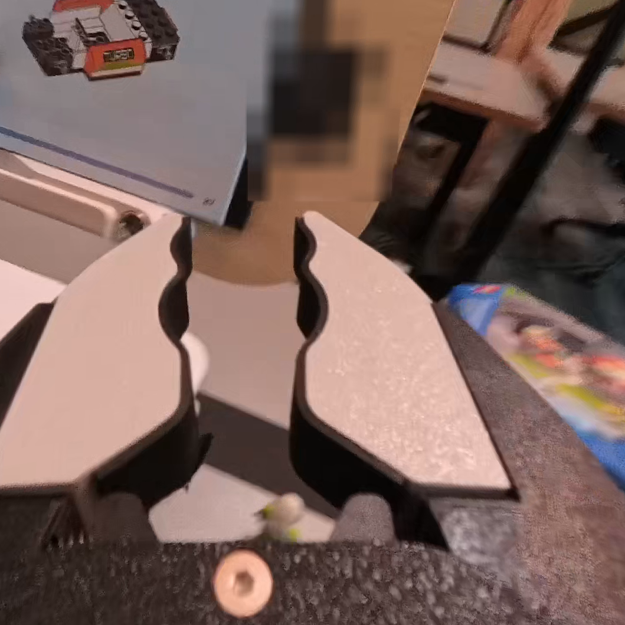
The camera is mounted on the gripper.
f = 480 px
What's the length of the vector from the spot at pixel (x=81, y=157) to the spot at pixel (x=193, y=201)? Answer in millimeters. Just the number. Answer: 45
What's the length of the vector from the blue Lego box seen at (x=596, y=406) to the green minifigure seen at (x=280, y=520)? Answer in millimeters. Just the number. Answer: 234
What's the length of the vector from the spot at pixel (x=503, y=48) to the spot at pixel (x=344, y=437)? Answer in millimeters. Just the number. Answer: 2476
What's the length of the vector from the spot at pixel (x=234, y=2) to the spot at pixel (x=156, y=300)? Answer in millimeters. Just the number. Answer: 113
